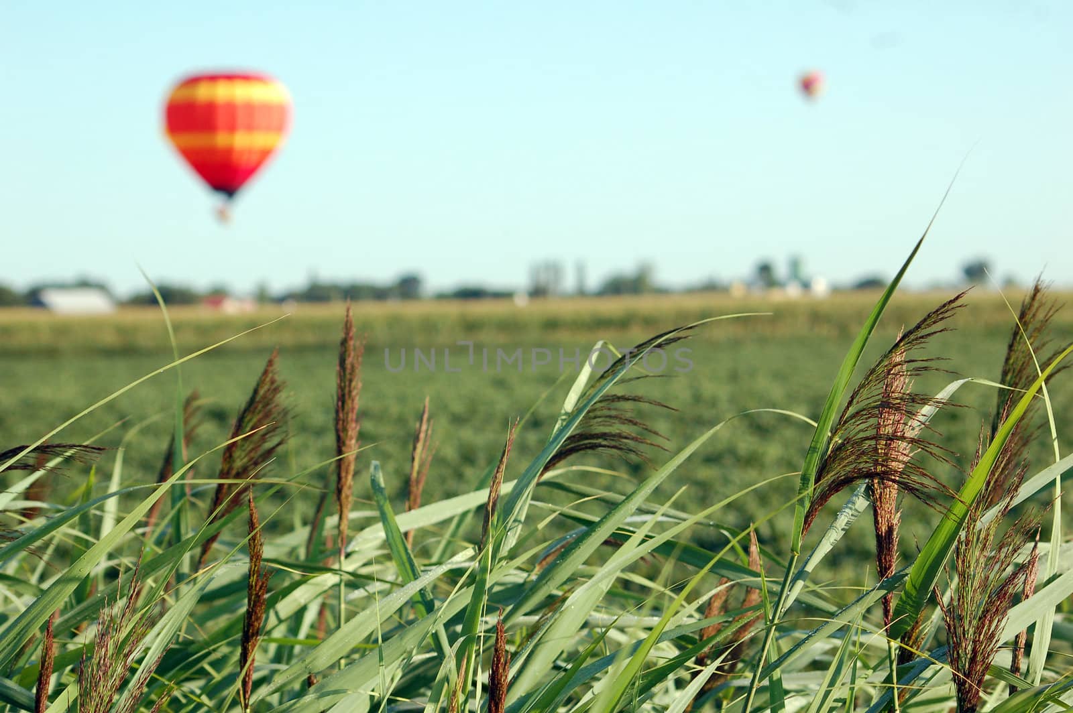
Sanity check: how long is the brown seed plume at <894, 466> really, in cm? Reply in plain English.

A ruler laid along the brown seed plume at <894, 466> would read about 25.0 cm.

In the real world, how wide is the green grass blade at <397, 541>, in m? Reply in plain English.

The width of the green grass blade at <397, 541> is 0.017 m.

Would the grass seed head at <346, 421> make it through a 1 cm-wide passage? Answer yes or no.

No.

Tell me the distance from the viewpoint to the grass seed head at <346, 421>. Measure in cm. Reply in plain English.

The grass seed head at <346, 421> sits 116.5 cm from the camera.

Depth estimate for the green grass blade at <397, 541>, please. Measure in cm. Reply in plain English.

The z-distance from the camera to the green grass blade at <397, 541> is 115.0 cm.

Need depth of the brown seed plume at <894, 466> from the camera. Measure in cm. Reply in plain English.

In camera coordinates, the brown seed plume at <894, 466> has a depth of 111.5 cm.

